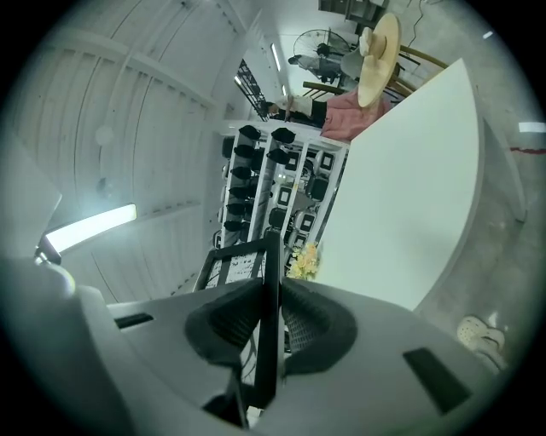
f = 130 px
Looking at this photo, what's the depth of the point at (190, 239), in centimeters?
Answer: 254.4 cm, roughly.
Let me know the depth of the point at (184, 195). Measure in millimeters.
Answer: Depth: 2118 mm.
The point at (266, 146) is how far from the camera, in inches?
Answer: About 54.8 in from the camera.
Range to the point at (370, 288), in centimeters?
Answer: 21.5 cm from the camera.
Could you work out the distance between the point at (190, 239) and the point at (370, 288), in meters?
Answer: ~3.098 m
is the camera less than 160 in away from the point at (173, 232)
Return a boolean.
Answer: True
